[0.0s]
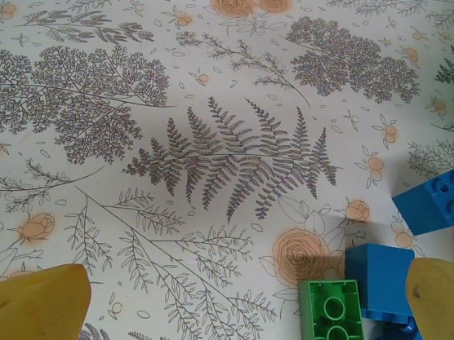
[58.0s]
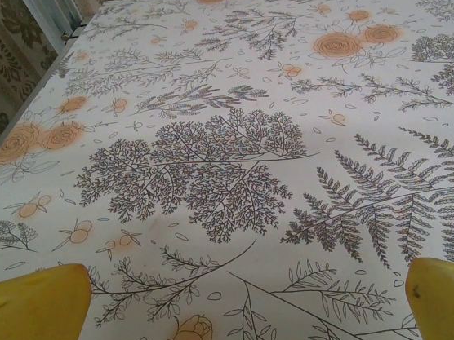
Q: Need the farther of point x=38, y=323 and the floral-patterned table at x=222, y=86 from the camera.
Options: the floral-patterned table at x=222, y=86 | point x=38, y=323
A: the floral-patterned table at x=222, y=86
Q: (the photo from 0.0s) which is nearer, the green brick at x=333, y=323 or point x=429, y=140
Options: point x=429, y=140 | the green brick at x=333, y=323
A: the green brick at x=333, y=323
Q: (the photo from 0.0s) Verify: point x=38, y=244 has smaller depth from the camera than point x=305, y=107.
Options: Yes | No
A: Yes
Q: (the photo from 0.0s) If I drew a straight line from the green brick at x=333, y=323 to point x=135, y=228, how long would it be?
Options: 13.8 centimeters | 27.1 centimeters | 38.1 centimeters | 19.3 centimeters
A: 13.8 centimeters
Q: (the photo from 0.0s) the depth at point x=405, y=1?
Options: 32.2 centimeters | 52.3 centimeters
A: 32.2 centimeters
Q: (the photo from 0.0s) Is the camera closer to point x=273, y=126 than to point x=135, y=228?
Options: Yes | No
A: No
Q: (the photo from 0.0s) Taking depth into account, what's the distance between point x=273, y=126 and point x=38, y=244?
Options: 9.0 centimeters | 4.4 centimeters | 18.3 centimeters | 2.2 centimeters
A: 18.3 centimeters
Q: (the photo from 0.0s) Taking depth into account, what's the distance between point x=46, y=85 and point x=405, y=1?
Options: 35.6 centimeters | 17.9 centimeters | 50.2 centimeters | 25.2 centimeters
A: 35.6 centimeters
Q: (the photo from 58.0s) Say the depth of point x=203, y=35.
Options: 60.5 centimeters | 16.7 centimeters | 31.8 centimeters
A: 31.8 centimeters
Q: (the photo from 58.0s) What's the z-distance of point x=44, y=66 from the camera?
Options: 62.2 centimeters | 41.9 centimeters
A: 41.9 centimeters
